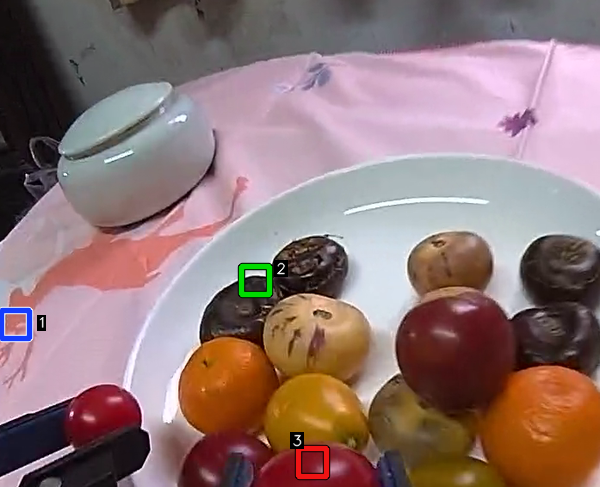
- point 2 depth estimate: 27.0 cm.
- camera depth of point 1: 37.1 cm.
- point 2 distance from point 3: 17.2 cm.
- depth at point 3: 10.2 cm.
